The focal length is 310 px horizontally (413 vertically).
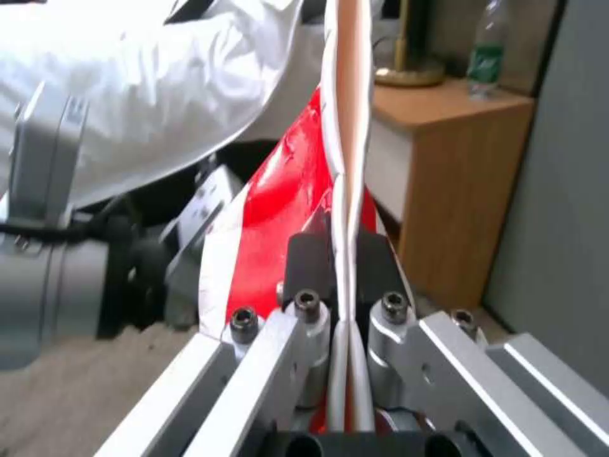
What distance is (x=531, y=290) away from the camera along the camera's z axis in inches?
28.53

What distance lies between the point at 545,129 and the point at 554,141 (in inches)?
0.98

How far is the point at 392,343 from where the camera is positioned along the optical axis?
0.291 ft

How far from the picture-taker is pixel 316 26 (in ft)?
2.489

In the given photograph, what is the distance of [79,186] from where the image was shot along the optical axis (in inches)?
25.02

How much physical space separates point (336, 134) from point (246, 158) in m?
0.693

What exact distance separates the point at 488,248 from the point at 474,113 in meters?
0.288

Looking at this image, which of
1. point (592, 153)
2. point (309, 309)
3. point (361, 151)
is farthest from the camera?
point (592, 153)

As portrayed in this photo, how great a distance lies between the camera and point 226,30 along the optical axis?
0.657m

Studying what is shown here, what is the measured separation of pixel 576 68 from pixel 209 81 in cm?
70.2

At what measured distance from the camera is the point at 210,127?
2.221ft

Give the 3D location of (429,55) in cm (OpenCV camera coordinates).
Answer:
(32.4, -33.6, 80.6)

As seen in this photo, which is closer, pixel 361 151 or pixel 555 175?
pixel 361 151

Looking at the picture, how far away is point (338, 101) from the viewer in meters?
0.144

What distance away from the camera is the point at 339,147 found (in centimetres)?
13.8

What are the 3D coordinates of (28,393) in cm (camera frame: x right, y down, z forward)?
(-61.7, 28.1, 68.3)

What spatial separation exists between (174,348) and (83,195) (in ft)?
1.096

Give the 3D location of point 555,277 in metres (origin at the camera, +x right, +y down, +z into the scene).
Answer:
(0.542, 0.084, 0.663)

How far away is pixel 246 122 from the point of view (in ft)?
2.272

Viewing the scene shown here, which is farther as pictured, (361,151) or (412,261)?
(412,261)

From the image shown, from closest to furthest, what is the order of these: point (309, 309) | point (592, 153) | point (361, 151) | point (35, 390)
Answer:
1. point (309, 309)
2. point (361, 151)
3. point (592, 153)
4. point (35, 390)

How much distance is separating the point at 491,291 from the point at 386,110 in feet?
1.742

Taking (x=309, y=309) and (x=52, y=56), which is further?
(x=52, y=56)
